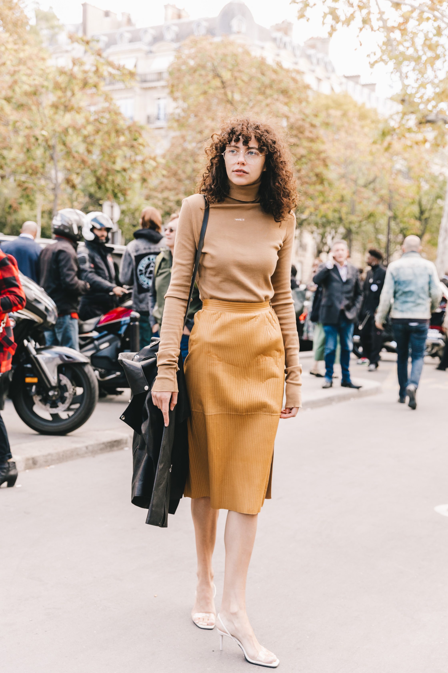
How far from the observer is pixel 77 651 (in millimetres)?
2859

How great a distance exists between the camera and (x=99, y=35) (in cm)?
6950

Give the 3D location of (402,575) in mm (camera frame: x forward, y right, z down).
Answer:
(3814, 925, 1236)

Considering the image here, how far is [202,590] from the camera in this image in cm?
314

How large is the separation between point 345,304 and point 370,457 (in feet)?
12.7

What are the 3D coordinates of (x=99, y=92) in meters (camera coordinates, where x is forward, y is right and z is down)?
(19.11, -3.21, -6.32)

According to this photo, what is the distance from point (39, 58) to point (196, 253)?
18.9 metres

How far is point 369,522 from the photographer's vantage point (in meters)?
4.67

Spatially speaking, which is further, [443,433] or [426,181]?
[426,181]

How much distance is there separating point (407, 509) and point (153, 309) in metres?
3.47

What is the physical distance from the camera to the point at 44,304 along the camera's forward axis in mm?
5961

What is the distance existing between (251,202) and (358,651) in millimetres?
1851

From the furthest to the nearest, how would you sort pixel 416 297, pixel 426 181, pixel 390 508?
pixel 426 181, pixel 416 297, pixel 390 508

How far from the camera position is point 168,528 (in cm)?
444

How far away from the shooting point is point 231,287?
9.51 feet

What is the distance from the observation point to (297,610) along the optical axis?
3.33 m

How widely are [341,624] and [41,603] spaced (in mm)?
1324

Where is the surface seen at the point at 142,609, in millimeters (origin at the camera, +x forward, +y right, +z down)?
(3275, -361, 1210)

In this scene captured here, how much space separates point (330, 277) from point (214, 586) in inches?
288

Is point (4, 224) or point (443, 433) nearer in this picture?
point (443, 433)

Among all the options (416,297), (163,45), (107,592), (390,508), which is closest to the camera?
(107,592)

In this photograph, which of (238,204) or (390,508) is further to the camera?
(390,508)

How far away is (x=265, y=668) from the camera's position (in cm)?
279
